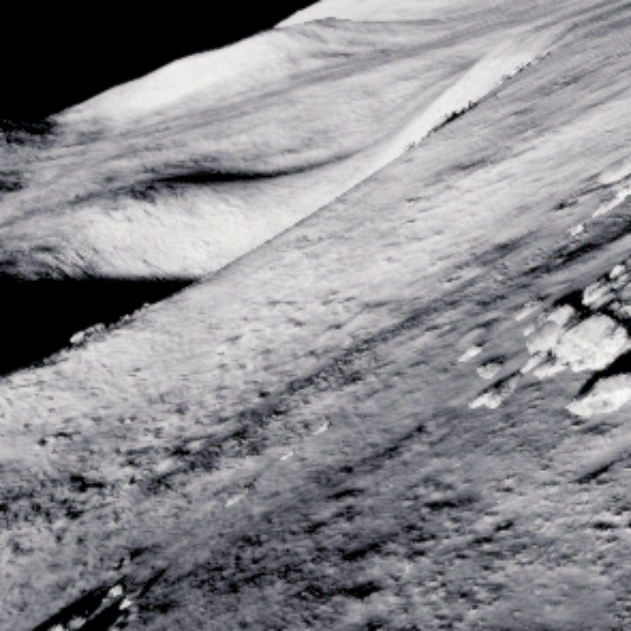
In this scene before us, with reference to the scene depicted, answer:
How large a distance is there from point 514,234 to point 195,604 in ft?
56.6

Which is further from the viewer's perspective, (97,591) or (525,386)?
(97,591)

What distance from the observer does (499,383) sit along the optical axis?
1356 cm

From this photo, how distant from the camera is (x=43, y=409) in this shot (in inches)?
1708

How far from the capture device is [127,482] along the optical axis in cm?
2760

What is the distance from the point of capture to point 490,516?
922 centimetres

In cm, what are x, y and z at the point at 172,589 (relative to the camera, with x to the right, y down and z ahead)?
(-304, 590, 1472)

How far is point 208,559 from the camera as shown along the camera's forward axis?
15058 mm

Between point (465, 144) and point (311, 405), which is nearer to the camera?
point (311, 405)

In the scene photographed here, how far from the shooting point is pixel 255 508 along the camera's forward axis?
16.4 m

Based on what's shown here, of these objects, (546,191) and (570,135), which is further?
(570,135)

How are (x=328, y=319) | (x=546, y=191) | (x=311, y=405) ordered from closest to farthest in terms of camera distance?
(x=311, y=405)
(x=546, y=191)
(x=328, y=319)

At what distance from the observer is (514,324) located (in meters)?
16.5

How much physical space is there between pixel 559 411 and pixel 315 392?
13346 millimetres

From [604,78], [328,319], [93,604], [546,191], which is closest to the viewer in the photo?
[93,604]

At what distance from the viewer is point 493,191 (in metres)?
32.3

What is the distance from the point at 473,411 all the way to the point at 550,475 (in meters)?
4.02

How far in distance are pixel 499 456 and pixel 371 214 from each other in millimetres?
32655

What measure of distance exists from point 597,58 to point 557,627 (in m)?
44.5

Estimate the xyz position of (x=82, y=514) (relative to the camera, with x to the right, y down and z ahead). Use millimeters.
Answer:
(-8508, 7563, 26714)

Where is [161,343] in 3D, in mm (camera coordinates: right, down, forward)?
(-8840, 2021, 44142)

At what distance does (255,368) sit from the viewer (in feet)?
105

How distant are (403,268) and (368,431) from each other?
15.6 metres
